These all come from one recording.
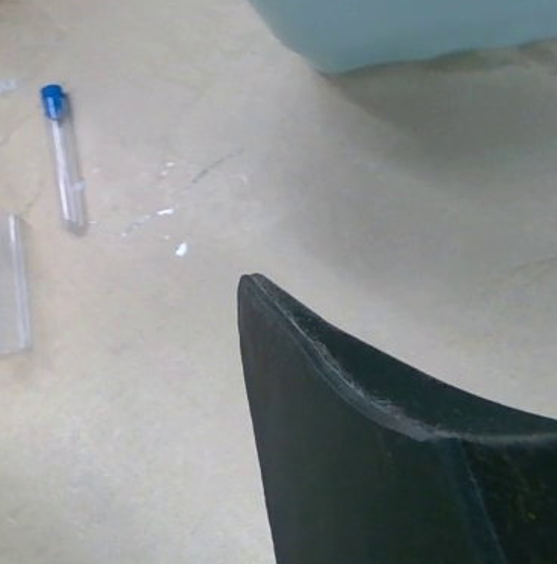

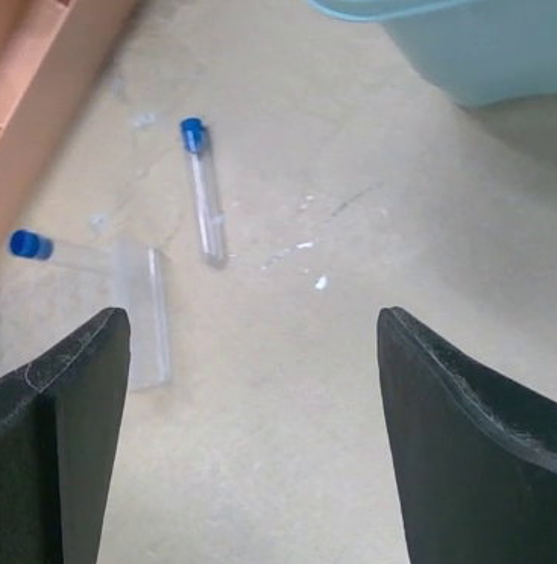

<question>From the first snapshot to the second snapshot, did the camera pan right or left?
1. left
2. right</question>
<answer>1</answer>
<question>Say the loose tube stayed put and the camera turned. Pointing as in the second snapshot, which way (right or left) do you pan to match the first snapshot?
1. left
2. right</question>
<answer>2</answer>
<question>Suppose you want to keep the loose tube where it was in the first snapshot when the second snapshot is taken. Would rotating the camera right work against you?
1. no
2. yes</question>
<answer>1</answer>
